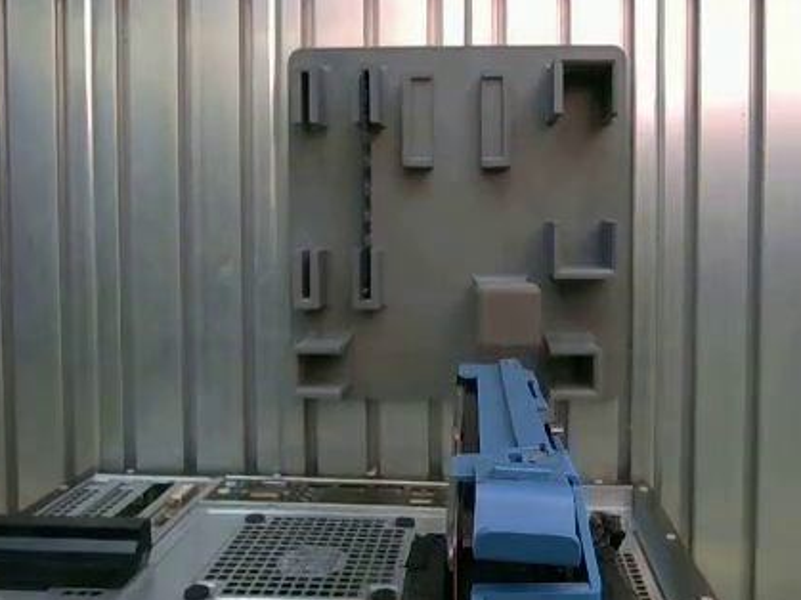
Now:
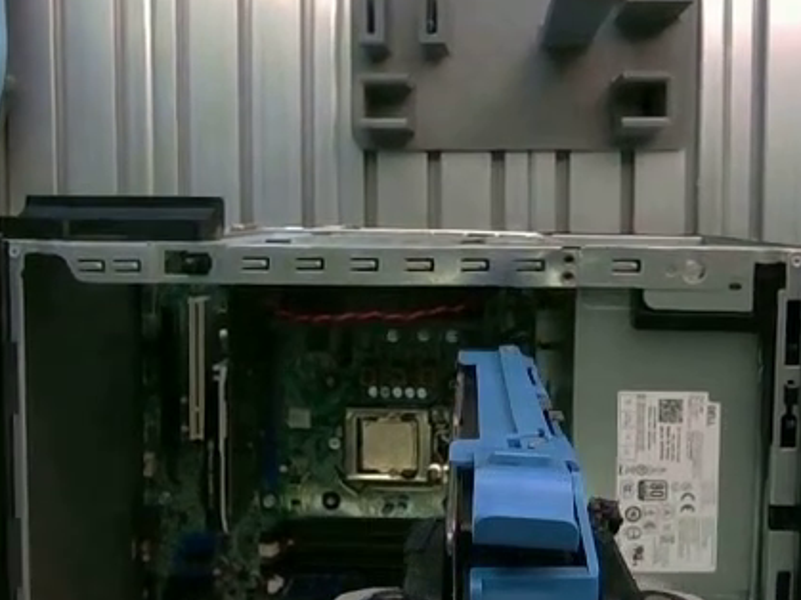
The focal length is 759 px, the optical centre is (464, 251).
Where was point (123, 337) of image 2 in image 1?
hidden
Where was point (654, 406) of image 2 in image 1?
out of view
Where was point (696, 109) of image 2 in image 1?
[629, 359]
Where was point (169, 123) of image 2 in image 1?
[113, 366]
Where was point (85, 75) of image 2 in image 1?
[31, 319]
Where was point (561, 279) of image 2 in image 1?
out of view
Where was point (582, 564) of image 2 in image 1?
on the gripper
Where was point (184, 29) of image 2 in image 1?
[127, 276]
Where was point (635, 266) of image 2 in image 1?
out of view
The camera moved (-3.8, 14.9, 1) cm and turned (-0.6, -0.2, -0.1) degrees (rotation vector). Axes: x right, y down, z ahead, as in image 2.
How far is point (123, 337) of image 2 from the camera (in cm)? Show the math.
Match in image 1: hidden, so can't triangulate
Estimated depth: about 44.9 cm
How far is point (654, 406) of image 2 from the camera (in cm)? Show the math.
Match in image 1: out of view, so can't triangulate
Estimated depth: about 31.5 cm
